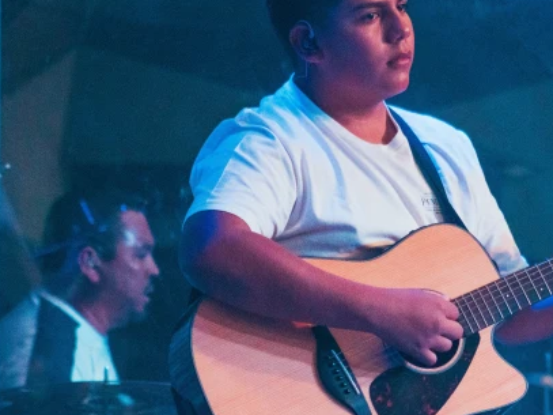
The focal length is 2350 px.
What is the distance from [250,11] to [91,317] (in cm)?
111

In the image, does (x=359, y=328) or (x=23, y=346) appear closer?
(x=359, y=328)

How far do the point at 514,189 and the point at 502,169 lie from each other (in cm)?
9

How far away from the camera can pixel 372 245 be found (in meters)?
4.80

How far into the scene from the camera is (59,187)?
7472mm

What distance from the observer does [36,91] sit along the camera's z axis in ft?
24.3

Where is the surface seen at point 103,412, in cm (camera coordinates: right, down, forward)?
(-51, 60, 693)

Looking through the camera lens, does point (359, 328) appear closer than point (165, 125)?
Yes

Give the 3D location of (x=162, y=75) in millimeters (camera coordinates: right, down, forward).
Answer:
(-369, -427, 7615)

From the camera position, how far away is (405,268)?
4776 millimetres

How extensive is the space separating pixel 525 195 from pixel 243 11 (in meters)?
1.34

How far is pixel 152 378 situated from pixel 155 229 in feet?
1.59

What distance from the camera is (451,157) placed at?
5.18 meters

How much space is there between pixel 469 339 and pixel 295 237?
0.42 meters

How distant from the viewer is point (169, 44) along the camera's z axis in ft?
24.9

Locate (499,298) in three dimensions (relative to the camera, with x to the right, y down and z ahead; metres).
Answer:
(0.47, 0.19, 4.90)

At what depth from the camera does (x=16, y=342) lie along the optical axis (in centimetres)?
739

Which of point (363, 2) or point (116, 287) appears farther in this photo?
point (116, 287)

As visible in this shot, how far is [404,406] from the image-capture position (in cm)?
458

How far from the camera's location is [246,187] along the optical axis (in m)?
4.60

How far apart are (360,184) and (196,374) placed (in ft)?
2.11
